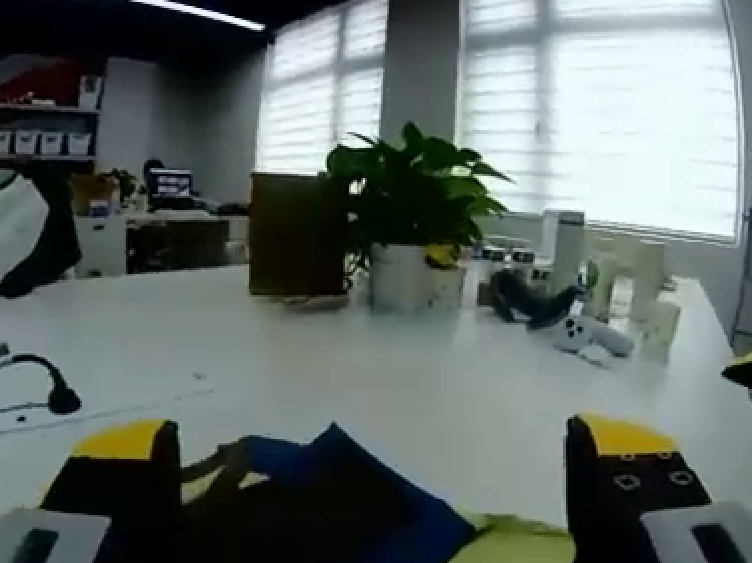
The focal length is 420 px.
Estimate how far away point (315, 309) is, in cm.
78.3
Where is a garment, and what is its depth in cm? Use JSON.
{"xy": [27, 221], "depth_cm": 72.4}
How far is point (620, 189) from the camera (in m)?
1.985
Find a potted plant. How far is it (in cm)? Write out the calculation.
Position in the image: (418, 197)
Endpoints: (348, 234), (496, 200)
Apparent size = √((496 - 348)² + (234 - 200)²) = 152 px
Real size ≈ 30.5 cm
Distance = focal length × real size / apparent size = 420 × 30.5 / 152 = 84.3 cm
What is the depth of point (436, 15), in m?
2.657
